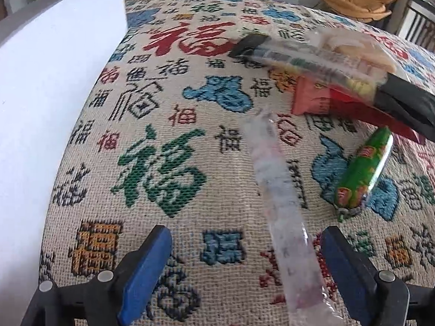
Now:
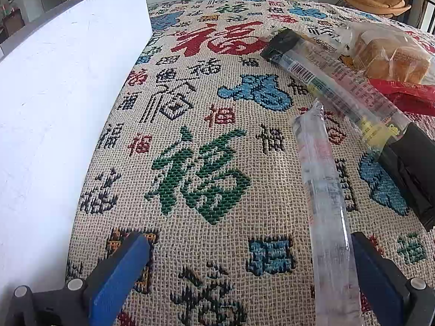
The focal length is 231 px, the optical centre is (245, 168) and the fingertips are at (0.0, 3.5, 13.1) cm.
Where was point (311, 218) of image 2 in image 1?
[270, 214]
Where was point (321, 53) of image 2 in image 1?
[287, 57]
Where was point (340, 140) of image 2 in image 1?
[296, 142]
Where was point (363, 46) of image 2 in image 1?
[329, 52]
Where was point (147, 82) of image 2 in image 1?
[118, 80]
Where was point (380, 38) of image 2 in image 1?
[346, 44]
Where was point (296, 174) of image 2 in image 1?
[249, 172]
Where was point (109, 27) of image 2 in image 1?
[85, 27]
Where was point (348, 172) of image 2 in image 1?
[301, 172]
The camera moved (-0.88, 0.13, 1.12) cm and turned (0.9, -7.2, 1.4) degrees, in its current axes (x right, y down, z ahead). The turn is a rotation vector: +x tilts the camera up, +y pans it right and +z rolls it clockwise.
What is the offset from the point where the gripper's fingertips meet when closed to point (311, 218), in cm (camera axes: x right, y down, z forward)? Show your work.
In image 1: (270, 214)
Lens distortion: too large to triangulate
Depth by eye ≈ 11.5 cm
Right of the camera ≈ 3.5 cm
Down from the camera ≈ 2.6 cm
From the fingertips = (right, down, depth) − fingertips = (3.5, 2.6, 11.5) − (0.0, 3.5, 13.1) = (3.5, -0.9, -1.6) cm
Is that point where the fingertips would close? maybe
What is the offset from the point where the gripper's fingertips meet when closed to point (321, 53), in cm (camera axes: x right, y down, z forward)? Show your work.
In image 1: (287, 57)
Lens distortion: too large to triangulate
Depth by eye ≈ 17.6 cm
Right of the camera ≈ 6.7 cm
Down from the camera ≈ -10.0 cm
From the fingertips = (right, down, depth) − fingertips = (6.7, -10.0, 17.6) − (0.0, 3.5, 13.1) = (6.7, -13.5, 4.5) cm
Is that point where the fingertips would close? no
